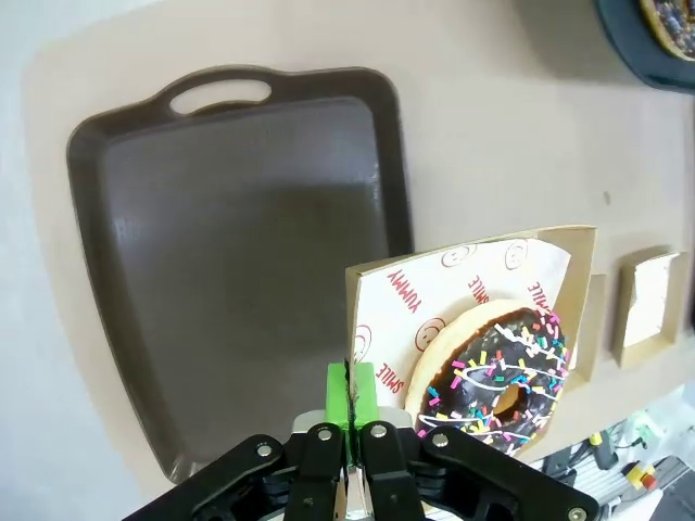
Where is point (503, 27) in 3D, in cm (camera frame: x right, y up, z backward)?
(15.3, 23.3, -31.4)

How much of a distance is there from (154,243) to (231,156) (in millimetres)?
103

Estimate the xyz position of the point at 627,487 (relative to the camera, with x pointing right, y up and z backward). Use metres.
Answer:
(0.799, -0.632, -0.782)

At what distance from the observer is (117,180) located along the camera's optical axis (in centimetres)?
30.2

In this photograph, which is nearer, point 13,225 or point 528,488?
point 528,488

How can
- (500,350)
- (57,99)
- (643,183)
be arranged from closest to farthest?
(500,350), (57,99), (643,183)

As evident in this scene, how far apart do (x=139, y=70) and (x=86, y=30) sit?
0.264ft

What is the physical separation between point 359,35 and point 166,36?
0.171 meters

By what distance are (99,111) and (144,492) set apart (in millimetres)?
435

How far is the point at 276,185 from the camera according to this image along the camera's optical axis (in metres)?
0.324

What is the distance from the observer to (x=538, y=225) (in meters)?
0.368

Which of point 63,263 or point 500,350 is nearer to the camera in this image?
point 500,350

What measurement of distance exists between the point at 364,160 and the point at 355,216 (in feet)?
0.162

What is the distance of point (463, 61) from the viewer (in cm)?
31.9

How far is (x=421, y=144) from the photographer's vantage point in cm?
33.3

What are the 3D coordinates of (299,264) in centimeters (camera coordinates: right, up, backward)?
(-4.2, 0.1, -34.3)

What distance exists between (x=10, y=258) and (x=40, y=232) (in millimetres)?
56

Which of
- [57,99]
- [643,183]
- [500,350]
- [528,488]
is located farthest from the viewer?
[643,183]

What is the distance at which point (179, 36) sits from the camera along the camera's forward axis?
0.280 m

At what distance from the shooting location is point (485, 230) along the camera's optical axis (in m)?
0.361

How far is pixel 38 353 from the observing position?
327 mm

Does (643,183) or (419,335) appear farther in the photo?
(643,183)

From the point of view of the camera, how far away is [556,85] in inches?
13.19
